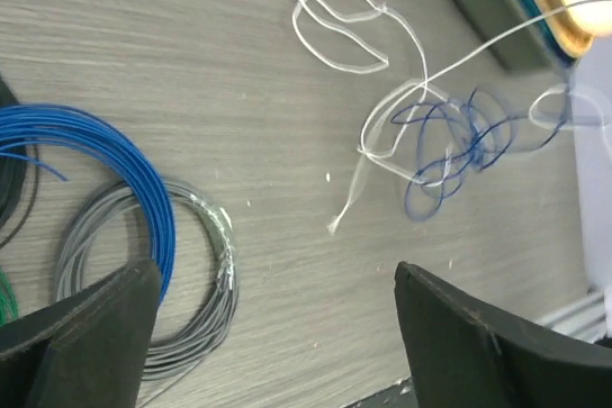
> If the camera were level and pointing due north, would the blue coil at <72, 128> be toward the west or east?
West.
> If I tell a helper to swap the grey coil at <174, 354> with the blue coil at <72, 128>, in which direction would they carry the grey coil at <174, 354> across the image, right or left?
Left.
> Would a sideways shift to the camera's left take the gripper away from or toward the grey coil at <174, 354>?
Toward.
